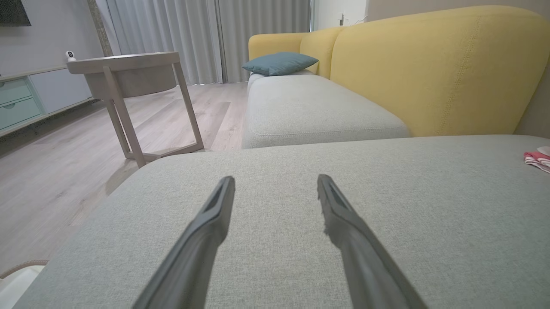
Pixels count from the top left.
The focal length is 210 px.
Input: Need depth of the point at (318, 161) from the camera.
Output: Close to 407 millimeters.
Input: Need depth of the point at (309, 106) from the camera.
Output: Close to 779 millimeters.
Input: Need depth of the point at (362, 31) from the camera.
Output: Close to 1114 millimeters.
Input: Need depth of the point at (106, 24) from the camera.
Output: Close to 2887 millimeters.
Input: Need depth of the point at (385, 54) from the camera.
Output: Close to 872 millimeters.
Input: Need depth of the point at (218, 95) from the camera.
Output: Close to 2711 millimeters.
